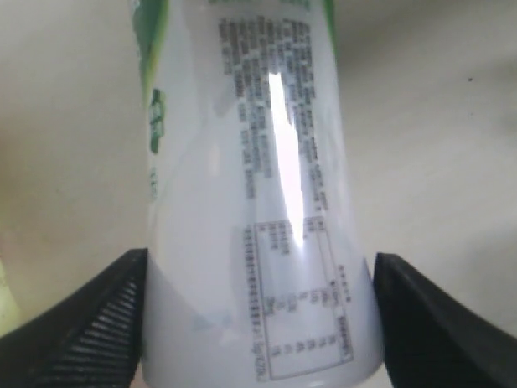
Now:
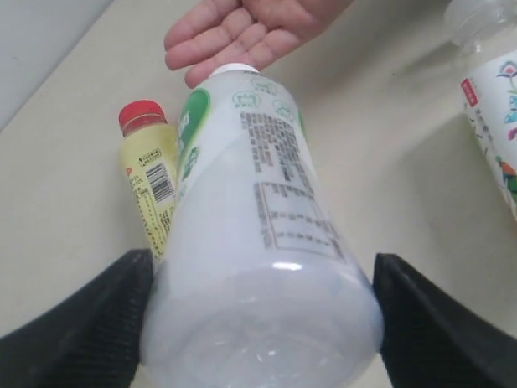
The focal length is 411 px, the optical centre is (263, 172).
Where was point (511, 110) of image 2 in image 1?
out of view
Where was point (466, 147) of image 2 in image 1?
out of view
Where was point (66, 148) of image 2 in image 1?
out of view
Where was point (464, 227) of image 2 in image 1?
out of view
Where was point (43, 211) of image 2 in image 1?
out of view
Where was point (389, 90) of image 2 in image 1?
[473, 108]
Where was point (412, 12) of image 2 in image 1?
out of view
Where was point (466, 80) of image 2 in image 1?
out of view
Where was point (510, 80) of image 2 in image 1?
out of view
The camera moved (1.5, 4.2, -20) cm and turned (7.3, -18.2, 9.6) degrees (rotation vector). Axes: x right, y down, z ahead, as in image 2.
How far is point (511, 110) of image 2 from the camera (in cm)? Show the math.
Match in image 1: out of view, so can't triangulate
Depth by eye ≈ 22.5 cm
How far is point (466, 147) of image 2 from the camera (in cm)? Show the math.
Match in image 1: out of view, so can't triangulate
Depth by eye ≈ 28.8 cm
